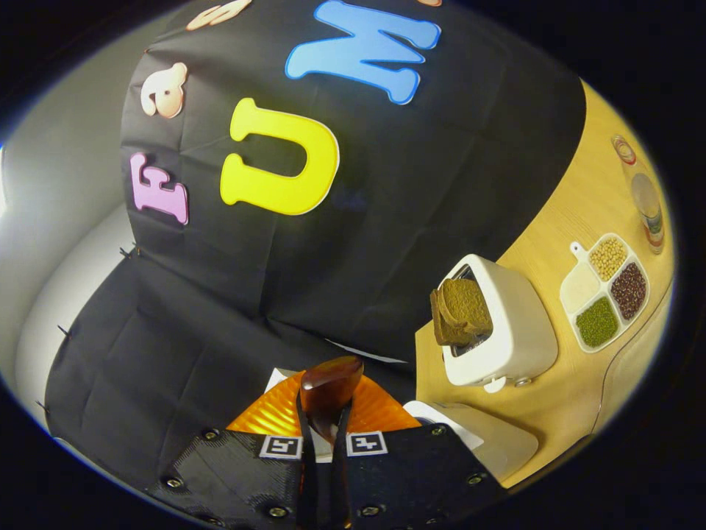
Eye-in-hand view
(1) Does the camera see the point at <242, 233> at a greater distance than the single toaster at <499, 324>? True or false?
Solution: True
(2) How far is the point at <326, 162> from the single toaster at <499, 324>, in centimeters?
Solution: 45.2 cm
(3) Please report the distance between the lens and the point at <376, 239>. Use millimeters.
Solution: 555 mm
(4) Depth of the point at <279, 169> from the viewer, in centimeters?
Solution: 48.1 cm
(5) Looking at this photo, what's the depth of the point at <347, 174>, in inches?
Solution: 18.5 in
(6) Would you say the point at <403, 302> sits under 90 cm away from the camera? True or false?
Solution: True
